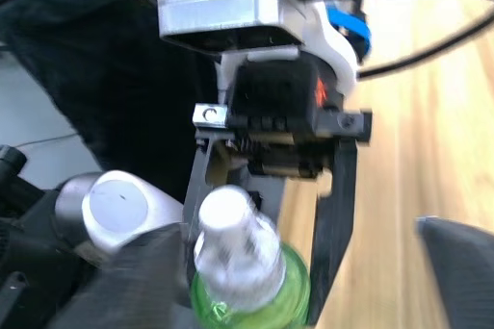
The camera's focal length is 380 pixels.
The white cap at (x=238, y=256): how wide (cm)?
2.6 cm.
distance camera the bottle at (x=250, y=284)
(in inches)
4.3 in.
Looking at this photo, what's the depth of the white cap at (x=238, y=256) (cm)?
10.5 cm.
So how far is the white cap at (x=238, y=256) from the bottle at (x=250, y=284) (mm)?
10 mm.
